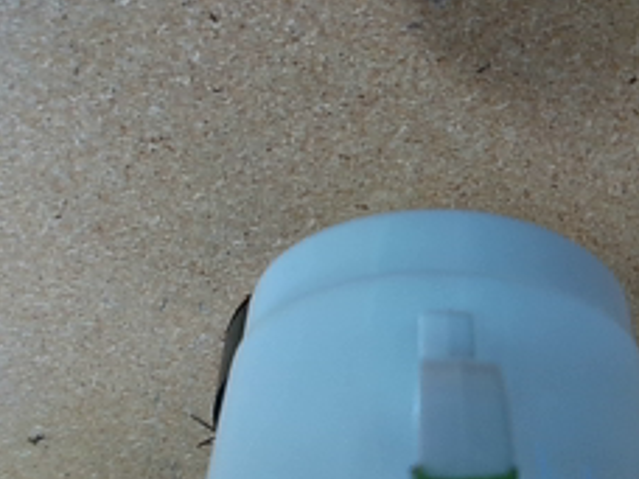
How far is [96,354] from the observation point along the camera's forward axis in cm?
34.0

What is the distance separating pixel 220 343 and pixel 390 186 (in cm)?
10.1

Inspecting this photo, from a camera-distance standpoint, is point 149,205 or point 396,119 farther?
point 149,205

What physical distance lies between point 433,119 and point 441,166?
0.061 feet

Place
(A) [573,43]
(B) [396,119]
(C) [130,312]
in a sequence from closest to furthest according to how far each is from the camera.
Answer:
(A) [573,43]
(B) [396,119]
(C) [130,312]

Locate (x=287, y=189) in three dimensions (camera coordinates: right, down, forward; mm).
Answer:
(-10, -16, 278)

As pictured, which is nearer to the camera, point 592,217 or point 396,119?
point 396,119

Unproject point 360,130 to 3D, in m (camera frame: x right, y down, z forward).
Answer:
(0.012, -0.033, 0.261)

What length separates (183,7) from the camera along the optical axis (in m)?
0.235

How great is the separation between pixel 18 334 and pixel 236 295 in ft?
0.285

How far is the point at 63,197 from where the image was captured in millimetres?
285

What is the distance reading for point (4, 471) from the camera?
0.399 metres

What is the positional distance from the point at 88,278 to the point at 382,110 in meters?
0.126

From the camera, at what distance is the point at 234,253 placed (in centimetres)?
29.9

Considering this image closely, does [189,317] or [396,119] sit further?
[189,317]

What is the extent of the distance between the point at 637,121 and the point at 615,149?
0.012 metres

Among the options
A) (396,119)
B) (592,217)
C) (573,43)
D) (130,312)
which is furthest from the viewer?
(130,312)

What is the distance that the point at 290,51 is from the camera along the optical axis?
0.243 m

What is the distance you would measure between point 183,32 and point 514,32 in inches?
3.63

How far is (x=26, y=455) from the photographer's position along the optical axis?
0.389 meters

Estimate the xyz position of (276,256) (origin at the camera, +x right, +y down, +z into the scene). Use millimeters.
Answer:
(-15, 6, 299)

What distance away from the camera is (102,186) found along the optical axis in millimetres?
281

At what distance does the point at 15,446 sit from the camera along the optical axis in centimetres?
38.5
